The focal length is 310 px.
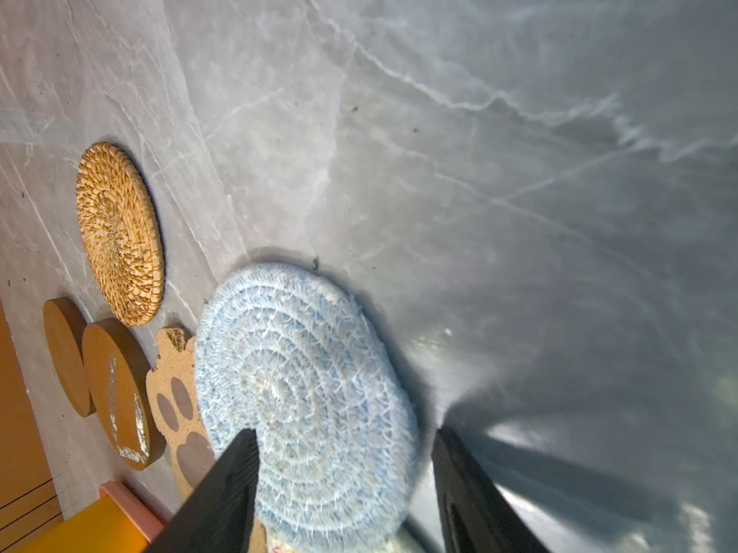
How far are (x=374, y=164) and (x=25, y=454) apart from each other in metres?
0.850

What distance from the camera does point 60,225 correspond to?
24.7cm

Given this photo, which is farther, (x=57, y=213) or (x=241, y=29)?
(x=57, y=213)

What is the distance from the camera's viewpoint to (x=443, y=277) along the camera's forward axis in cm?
8.8

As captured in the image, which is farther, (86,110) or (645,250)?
(86,110)

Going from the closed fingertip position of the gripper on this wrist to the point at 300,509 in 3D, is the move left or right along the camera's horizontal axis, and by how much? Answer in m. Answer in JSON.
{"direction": "left", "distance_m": 0.020}

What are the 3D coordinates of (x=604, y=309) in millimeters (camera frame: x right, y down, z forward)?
(51, 7, 71)

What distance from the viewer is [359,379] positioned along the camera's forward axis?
0.342 feet

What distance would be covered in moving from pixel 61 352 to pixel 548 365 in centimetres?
39.5

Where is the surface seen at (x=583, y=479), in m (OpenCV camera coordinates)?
(0.052, 0.046, 0.080)

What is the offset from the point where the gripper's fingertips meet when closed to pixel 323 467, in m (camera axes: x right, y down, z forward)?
(-0.010, 0.019, 0.021)

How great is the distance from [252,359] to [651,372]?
12.2 cm

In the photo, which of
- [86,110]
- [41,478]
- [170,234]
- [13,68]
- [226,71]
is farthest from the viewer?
[41,478]

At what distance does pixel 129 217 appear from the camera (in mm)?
167

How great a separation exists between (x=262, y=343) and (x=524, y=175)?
0.105 m

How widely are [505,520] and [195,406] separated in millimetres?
162

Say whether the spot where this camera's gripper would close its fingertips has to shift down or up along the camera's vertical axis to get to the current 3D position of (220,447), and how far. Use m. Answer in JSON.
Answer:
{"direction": "down", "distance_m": 0.027}

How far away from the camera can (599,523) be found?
0.081m

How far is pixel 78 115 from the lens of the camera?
0.188m

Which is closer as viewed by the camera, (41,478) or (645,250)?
(645,250)

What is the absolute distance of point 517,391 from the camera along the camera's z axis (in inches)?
3.30

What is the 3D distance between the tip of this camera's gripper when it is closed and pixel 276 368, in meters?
0.042

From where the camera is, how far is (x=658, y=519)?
0.243ft

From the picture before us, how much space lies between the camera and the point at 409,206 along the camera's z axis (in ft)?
0.290

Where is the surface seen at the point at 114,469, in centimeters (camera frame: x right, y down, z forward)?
(-25.7, 18.1, 30.2)

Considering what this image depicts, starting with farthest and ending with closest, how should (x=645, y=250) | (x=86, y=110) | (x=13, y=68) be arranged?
(x=13, y=68) > (x=86, y=110) > (x=645, y=250)

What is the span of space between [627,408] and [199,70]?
0.173 metres
